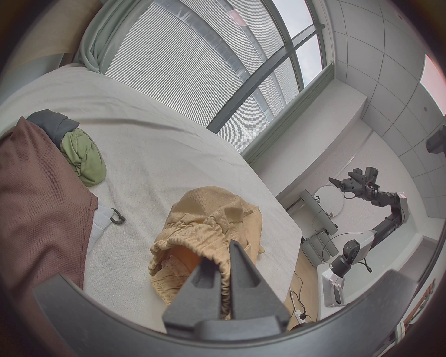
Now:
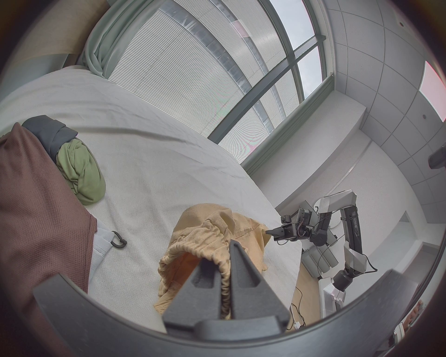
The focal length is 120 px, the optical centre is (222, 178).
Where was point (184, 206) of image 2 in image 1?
[181, 188]
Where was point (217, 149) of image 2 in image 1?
[215, 138]
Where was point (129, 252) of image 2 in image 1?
[127, 228]
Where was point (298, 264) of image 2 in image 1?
[297, 250]
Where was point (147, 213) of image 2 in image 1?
[145, 193]
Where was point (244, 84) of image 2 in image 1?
[244, 73]
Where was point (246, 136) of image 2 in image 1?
[245, 125]
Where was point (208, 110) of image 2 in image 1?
[206, 99]
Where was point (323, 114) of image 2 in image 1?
[323, 102]
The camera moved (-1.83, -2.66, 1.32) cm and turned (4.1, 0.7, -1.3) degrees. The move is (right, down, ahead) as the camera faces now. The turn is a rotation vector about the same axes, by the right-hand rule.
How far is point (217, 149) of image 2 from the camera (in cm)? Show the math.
Same point in image 1: (215, 138)
Lens distortion: small
Corrected for the turn = (215, 138) rotated by (-4.1, -0.7, 1.3) degrees = (214, 147)
Parallax in x = 214 − 217 = -3 px, too small to triangulate
Depth ≈ 126.1 cm
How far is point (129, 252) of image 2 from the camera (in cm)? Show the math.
Same point in image 1: (127, 228)
Lens distortion: too large to triangulate
Depth ≈ 14.8 cm
